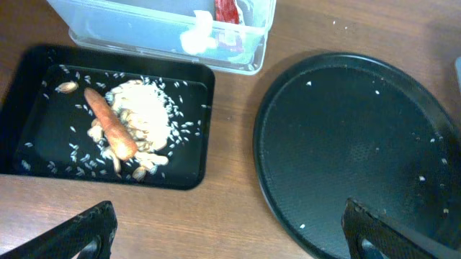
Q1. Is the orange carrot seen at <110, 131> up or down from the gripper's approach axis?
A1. Down.

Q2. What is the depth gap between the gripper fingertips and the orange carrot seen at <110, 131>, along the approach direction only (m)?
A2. 0.204 m.

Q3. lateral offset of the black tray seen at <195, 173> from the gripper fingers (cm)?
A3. 5.0 cm to the left.

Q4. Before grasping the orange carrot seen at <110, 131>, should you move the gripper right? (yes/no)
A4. No.

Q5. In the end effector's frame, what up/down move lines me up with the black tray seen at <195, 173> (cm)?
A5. 13.2 cm down.

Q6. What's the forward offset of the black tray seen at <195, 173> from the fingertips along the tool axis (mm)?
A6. 205 mm.

